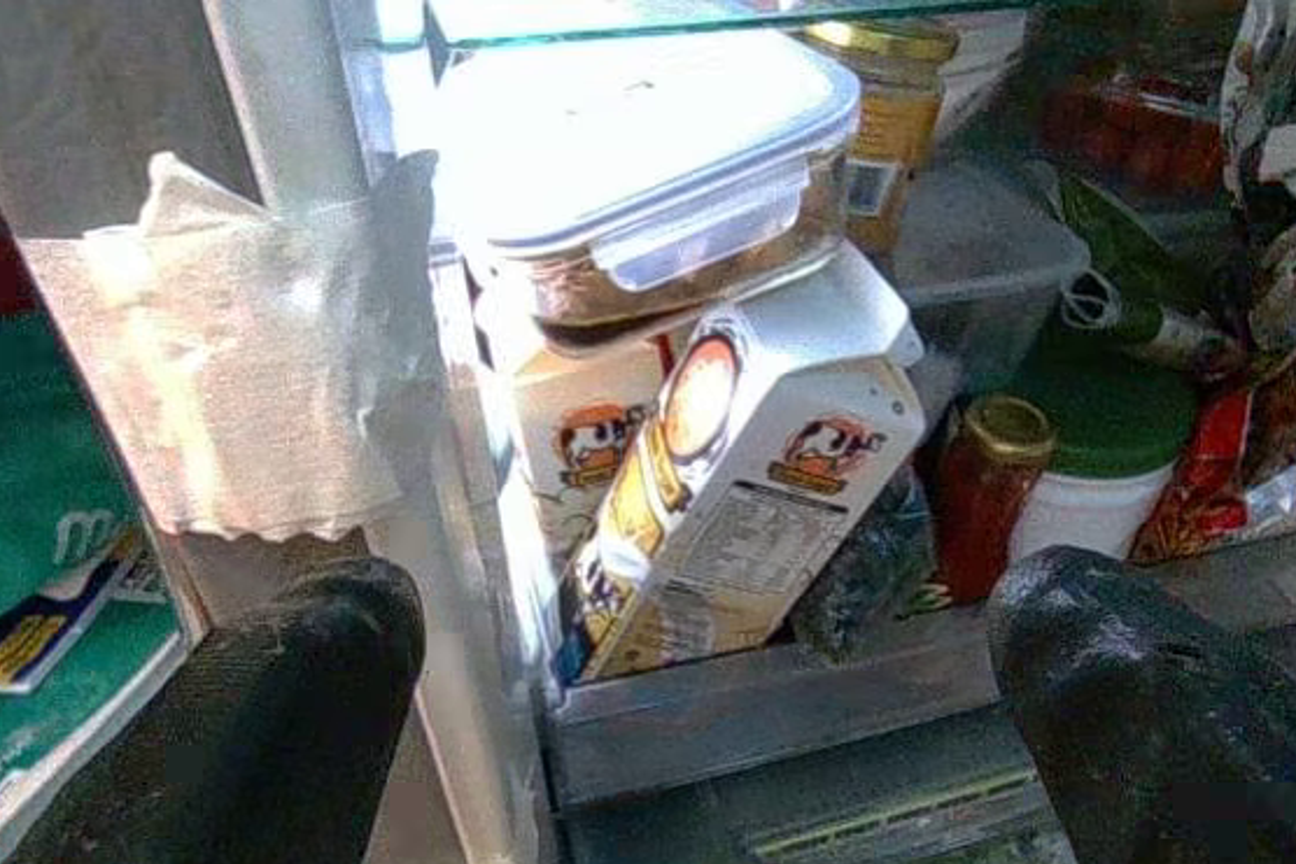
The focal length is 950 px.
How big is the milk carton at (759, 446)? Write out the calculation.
Physical size ~ 19.9 cm
Opposite edges: (580, 679), (885, 284)
Size in pixels = sqrt((885 - 580)**2 + (679 - 284)**2) = 499 px
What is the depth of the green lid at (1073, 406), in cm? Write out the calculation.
Physical size ~ 7.6 cm
Opposite edges: (1014, 384), (1182, 448)
Size in pixels = sqrt((1182 - 1014)**2 + (448 - 384)**2) = 180 px
Depth = focal length * physical size / size in pixels = 950 * 7.6 / 180 = 40.1 cm
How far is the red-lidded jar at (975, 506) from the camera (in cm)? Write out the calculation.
Physical size ~ 8.6 cm
Opposite edges: (946, 581), (1019, 399)
Size in pixels = sqrt((1019 - 946)**2 + (581 - 399)**2) = 196 px
Depth = focal length * physical size / size in pixels = 950 * 8.6 / 196 = 41.7 cm
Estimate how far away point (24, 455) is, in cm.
40.9
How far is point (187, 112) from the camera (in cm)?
8.8
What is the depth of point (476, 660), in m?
0.161
